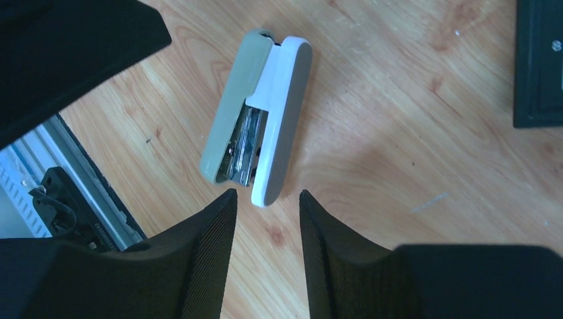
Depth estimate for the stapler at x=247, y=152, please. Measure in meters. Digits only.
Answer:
0.18
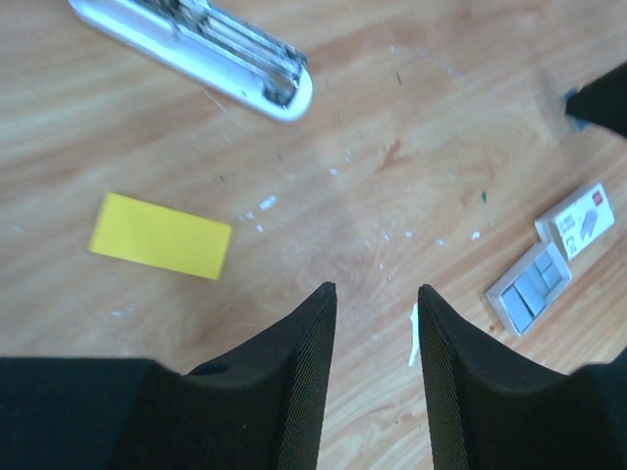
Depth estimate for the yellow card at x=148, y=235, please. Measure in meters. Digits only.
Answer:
0.17
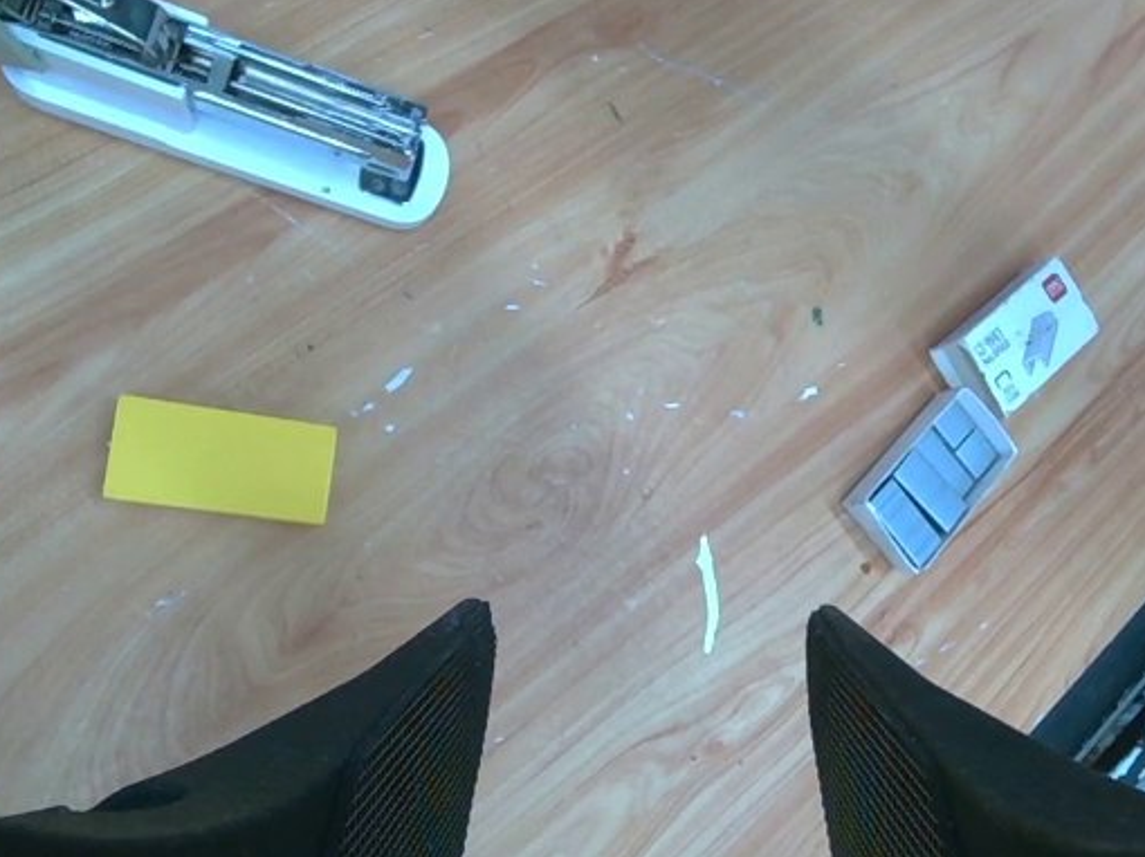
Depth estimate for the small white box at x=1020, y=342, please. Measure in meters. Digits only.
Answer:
0.32
